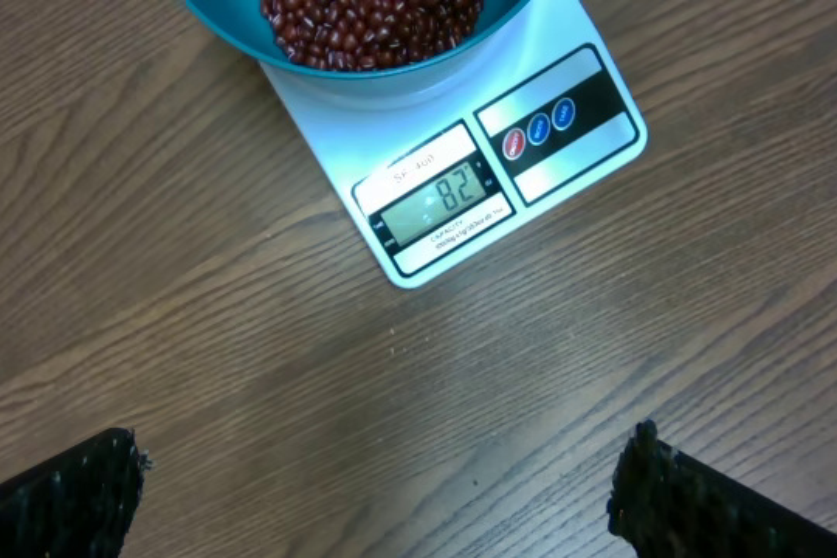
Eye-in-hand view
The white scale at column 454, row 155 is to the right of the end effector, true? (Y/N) Y
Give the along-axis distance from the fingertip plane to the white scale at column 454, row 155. 0.186 meters
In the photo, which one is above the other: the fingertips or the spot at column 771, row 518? the fingertips
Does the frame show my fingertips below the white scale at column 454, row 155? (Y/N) Y
